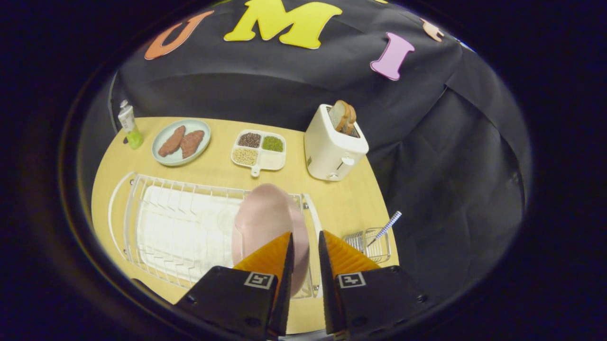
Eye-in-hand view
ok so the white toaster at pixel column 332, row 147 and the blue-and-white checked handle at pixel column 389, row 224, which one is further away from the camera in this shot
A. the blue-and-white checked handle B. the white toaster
B
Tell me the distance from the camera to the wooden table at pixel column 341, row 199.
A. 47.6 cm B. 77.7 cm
A
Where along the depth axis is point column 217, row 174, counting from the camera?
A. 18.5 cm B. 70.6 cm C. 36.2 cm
C
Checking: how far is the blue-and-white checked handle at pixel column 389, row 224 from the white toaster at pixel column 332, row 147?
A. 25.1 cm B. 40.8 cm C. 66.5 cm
A
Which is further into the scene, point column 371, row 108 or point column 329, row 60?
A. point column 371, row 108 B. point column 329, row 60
A
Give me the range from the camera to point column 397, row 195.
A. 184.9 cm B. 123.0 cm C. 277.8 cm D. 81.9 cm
D
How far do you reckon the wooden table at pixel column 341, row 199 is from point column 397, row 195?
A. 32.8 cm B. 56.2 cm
B
